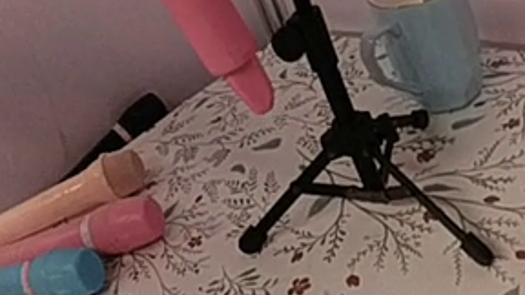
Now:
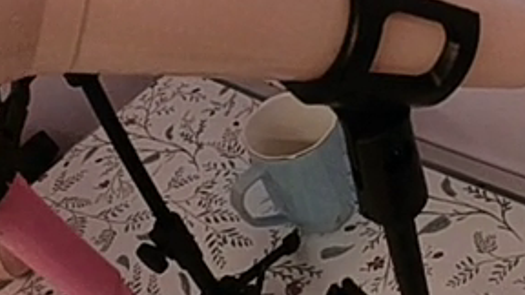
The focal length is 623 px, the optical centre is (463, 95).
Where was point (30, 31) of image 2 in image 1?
out of view
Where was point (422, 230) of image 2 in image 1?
out of view
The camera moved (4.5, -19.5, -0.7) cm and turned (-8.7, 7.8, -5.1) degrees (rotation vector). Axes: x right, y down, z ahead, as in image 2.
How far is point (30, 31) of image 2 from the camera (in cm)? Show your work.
Same point in image 1: out of view, so can't triangulate
Estimated depth: about 8.8 cm
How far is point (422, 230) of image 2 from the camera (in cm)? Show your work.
Same point in image 1: out of view, so can't triangulate
Estimated depth: about 53.3 cm
